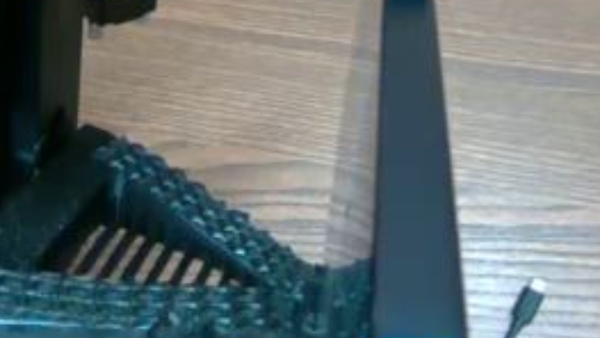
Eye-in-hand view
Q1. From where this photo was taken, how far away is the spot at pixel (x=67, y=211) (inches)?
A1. I'd estimate 6.4in.

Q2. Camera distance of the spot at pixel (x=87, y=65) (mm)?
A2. That's 521mm.

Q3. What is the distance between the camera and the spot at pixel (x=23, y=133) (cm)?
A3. Estimated at 16.3cm.

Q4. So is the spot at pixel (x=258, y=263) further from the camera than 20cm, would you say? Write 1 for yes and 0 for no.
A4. 0

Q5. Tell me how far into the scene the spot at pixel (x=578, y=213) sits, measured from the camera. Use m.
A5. 0.472m, roughly.

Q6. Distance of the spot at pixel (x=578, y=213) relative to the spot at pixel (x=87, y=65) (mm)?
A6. Close to 346mm.

